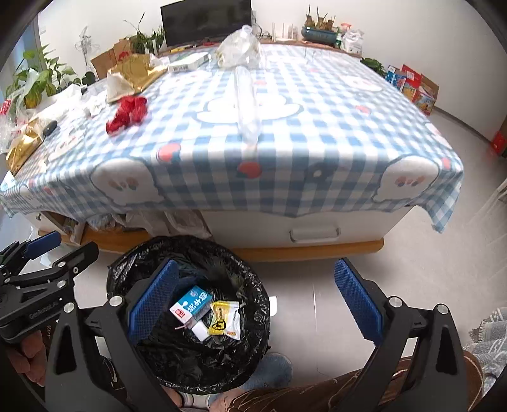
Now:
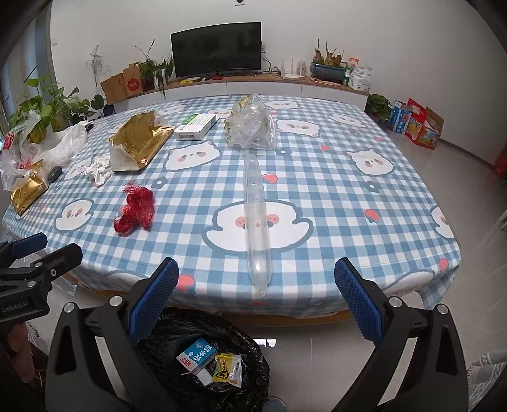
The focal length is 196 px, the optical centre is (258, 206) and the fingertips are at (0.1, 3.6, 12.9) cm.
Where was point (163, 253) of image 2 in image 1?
[152, 135]
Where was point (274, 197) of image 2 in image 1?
[264, 91]
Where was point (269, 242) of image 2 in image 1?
[260, 115]
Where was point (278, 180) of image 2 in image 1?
[268, 83]
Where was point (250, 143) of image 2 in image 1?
[241, 60]
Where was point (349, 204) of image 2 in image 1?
[339, 100]
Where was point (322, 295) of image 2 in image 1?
[320, 155]
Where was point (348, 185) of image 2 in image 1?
[337, 91]
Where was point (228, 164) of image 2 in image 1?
[220, 78]
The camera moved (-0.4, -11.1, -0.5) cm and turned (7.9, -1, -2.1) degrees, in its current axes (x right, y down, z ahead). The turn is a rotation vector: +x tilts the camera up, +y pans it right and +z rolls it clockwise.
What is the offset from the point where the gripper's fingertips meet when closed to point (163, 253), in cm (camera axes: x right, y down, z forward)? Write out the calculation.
Same point in image 1: (152, 135)
Lens distortion: too large to triangulate
Depth by eye ≈ 20.1 cm
Right of the camera ≈ -10.9 cm
Down from the camera ≈ 5.4 cm
Offset = (right, down, depth) - fingertips = (-10.9, 5.4, 20.1) - (0.1, 3.6, 12.9) = (-11.0, 1.8, 7.2) cm
Between the fingers? no
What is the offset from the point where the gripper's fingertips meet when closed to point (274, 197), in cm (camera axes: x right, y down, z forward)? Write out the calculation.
Same point in image 1: (264, 91)
Lens distortion: too large to triangulate
Depth by eye ≈ 26.1 cm
Right of the camera = (x - centre x) · depth / focal length = (274 - 258) · 26.1 / 196 = 2.1 cm
Down from the camera = (y - centre y) · depth / focal length = (197 - 206) · 26.1 / 196 = -1.2 cm
Offset = (right, down, depth) - fingertips = (2.1, -1.2, 26.1) - (0.1, 3.6, 12.9) = (2.0, -4.8, 13.2) cm
Between the fingers? no
